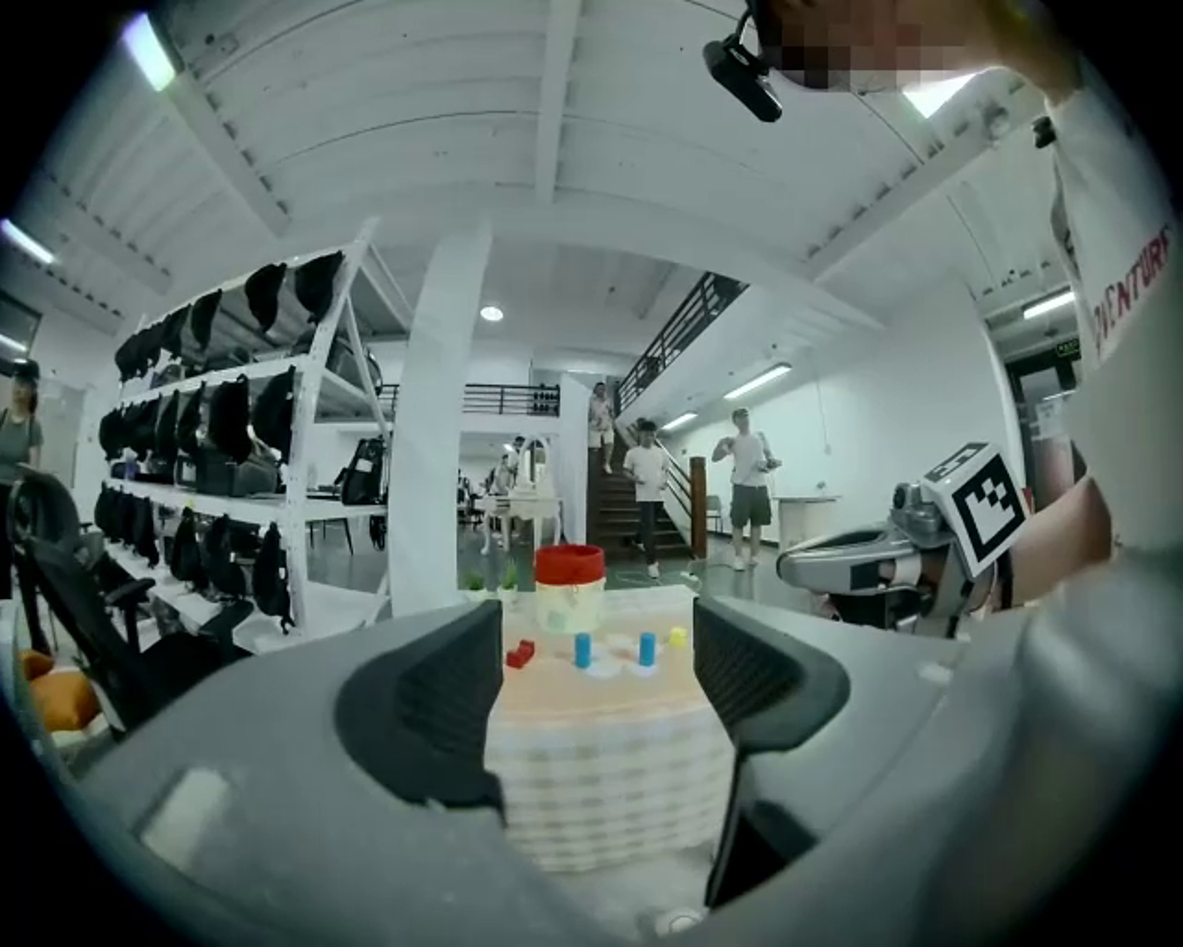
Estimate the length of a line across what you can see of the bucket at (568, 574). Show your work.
Physical size ≈ 16.2 cm
Opposite edges: (536, 590), (603, 590)
Size in pixels = 603 - 536 = 67 px
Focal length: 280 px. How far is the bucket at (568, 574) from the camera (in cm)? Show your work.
Depth = focal length × physical size / size in pixels = 280 × 16.2 / 67 = 67.7 cm
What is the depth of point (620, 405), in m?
7.726
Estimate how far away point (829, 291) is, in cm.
165.8
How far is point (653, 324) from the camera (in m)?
7.408
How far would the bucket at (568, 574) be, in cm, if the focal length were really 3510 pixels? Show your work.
Depth = focal length × physical size / size in pixels = 3510 × 16.2 / 67 = 848.7 cm
